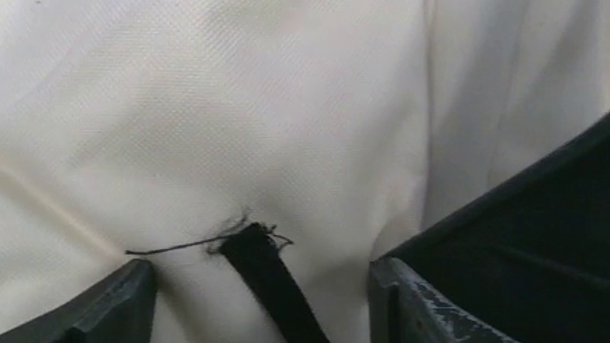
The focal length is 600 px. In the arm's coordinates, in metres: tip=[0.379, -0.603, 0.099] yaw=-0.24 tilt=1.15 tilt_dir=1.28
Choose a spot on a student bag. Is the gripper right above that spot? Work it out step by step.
Student bag: at (121, 43)
Where the gripper would land: (269, 274)
Gap right in the image ≈ -0.039 m
Gap up in the image ≈ 0.054 m
Image right, in the arm's axes = (cos(yaw), sin(yaw)) = (cos(-0.24), sin(-0.24)) = (0.971, -0.238)
Image up, in the arm's axes = (-sin(yaw), cos(yaw)) = (0.238, 0.971)
Move = gap right · image right + gap up · image up = -0.039 · (0.971, -0.238) + 0.054 · (0.238, 0.971) = (-0.025, 0.062) m
Target = tip + move = (0.379, -0.603) + (-0.025, 0.062) = (0.354, -0.541) m
Length of the move = √((-0.025)² + 0.062²) = 0.067 m
Lined up (within 0.02 m)? 0.067 ≥ 0.02, so no
